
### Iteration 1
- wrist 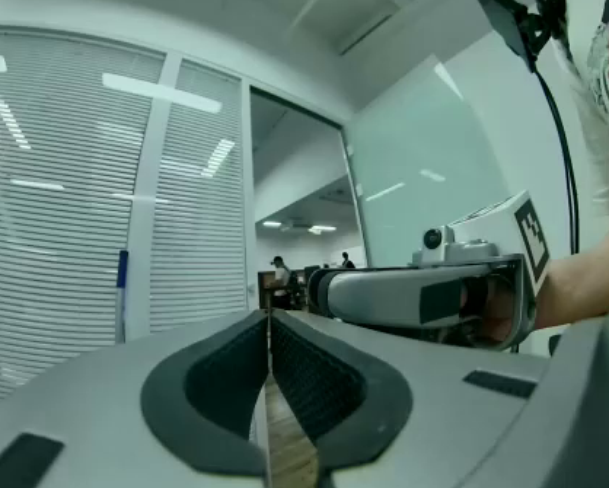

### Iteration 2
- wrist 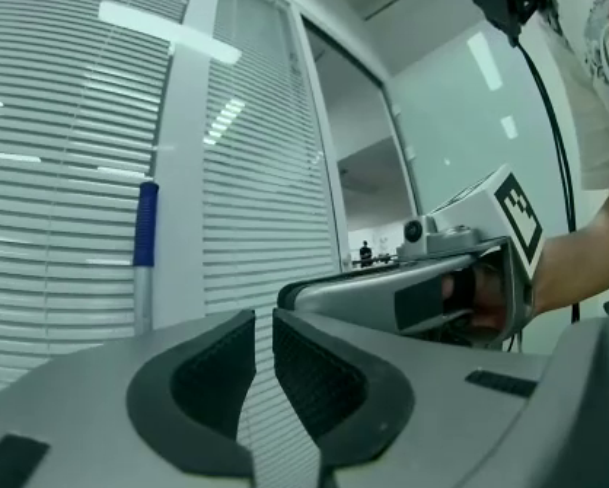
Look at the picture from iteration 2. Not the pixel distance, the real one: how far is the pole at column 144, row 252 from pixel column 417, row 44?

Approx. 106.8 inches.


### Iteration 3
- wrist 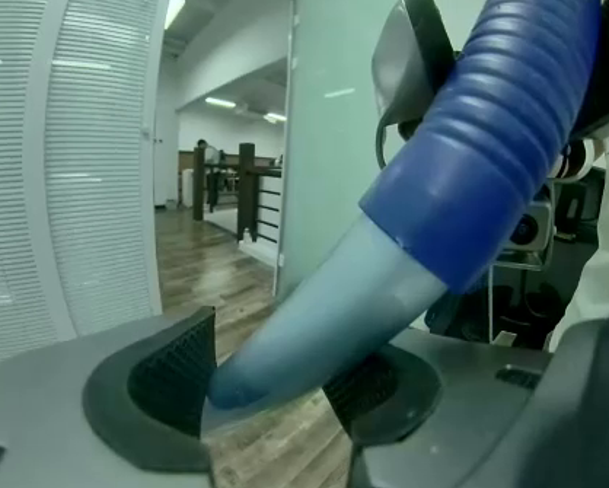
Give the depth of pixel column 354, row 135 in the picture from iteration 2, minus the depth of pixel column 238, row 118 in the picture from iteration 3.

-83.1 inches.


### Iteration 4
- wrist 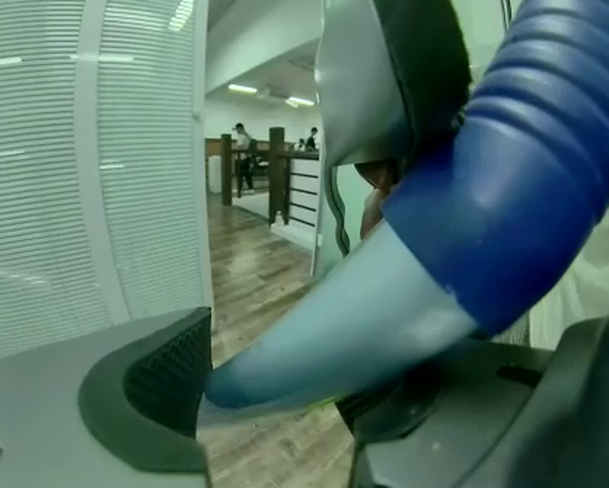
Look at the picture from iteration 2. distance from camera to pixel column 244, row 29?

Approx. 19.7 inches.

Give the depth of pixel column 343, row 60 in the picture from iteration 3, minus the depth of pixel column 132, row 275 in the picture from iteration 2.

29.9 inches.


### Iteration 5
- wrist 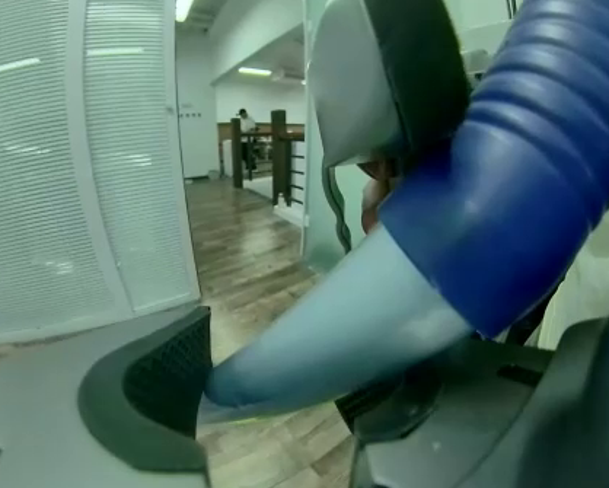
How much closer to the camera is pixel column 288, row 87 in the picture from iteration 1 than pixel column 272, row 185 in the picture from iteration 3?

43.2 inches.

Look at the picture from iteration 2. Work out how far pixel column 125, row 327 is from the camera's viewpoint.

Approx. 10.6 inches.


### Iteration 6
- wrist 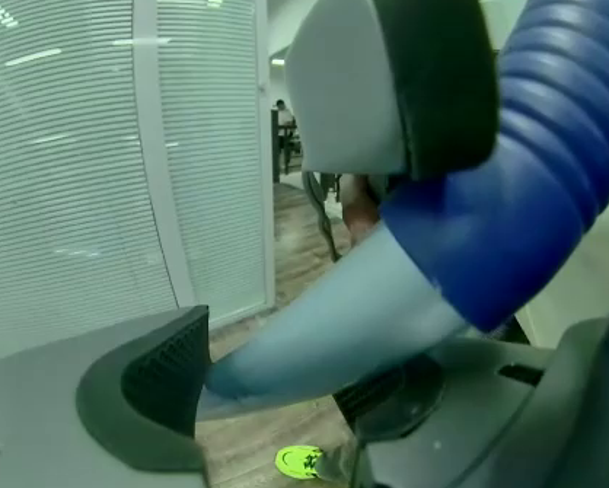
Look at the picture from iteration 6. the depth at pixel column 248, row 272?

Approx. 46.5 inches.

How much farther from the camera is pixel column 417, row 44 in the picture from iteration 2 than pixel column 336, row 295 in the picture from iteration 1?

56.7 inches.

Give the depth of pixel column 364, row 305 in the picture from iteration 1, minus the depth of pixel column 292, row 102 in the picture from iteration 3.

-48.3 inches.

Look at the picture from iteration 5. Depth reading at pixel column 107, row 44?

Approx. 19.3 inches.

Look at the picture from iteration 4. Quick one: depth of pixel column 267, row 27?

Approx. 76.6 inches.

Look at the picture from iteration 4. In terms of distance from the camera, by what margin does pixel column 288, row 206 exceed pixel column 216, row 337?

Approx. 61.5 inches.

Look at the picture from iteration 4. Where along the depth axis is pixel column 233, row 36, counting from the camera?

Approx. 92.9 inches.

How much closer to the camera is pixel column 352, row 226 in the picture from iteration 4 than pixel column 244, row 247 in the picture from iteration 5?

20.7 inches.

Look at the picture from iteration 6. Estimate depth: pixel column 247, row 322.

Approx. 50.8 inches.

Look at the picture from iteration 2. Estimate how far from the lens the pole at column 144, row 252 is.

Approx. 10.8 inches.

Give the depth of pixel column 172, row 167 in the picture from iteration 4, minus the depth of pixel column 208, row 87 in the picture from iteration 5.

-108.5 inches.

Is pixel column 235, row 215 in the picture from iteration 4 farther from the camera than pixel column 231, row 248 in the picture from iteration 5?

Yes.

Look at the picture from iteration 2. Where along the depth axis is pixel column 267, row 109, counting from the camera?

Approx. 20.8 inches.

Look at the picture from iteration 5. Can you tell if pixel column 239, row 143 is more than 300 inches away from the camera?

No.

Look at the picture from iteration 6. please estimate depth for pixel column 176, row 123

Approx. 25.6 inches.

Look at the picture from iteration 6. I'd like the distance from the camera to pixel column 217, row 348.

Approx. 44.0 inches.

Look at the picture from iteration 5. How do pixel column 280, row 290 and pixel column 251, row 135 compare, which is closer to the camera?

Pixel column 280, row 290.

